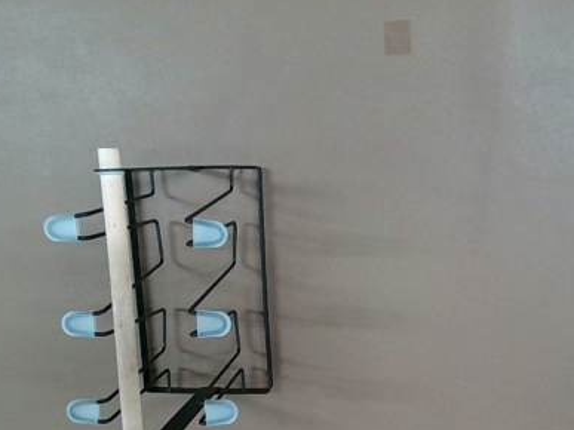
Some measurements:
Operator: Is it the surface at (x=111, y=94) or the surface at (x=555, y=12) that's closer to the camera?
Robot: surface at (x=555, y=12)
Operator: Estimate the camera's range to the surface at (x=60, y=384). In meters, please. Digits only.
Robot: 0.623
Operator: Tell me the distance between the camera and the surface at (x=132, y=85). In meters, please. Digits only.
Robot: 0.577
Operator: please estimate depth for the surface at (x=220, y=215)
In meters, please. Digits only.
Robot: 0.573
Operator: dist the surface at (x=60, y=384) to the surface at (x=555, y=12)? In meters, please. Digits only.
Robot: 0.607
